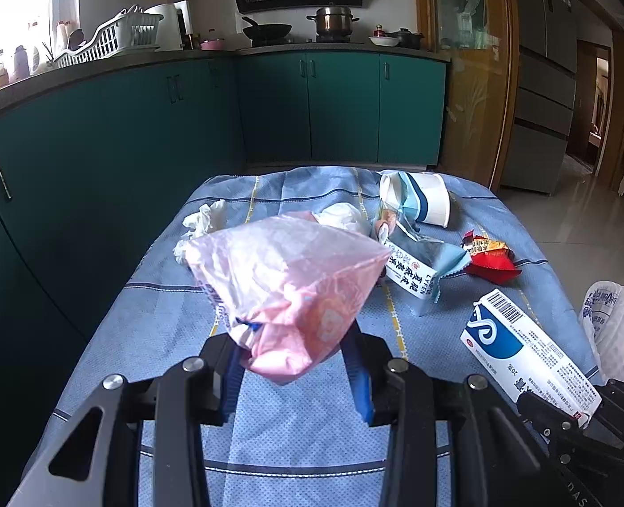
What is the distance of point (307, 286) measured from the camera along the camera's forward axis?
7.7 cm

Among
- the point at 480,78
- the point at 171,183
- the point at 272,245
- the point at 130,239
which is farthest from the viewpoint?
the point at 480,78

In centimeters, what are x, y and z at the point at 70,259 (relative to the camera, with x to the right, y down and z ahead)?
(-51.1, 1.6, 41.3)

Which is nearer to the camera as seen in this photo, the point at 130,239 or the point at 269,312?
the point at 269,312

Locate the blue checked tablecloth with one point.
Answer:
(162,315)

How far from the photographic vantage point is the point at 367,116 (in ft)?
4.857

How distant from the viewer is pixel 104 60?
38.3 centimetres

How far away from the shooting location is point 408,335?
0.695ft

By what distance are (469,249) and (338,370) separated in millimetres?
188

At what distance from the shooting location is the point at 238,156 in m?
1.500

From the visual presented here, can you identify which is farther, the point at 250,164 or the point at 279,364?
the point at 250,164

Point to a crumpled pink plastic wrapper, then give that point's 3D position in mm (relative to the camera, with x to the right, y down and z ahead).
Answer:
[287, 279], at (-7, 8, 78)

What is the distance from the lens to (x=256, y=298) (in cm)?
7.8

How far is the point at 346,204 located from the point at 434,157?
169.4 centimetres

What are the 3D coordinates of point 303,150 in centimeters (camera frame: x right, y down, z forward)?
(-4.5, -65.0, 164.3)

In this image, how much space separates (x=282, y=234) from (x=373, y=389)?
61 mm

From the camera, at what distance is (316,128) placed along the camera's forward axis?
1.545 metres

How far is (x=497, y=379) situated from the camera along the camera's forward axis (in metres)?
0.162

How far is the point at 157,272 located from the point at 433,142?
5.809 ft
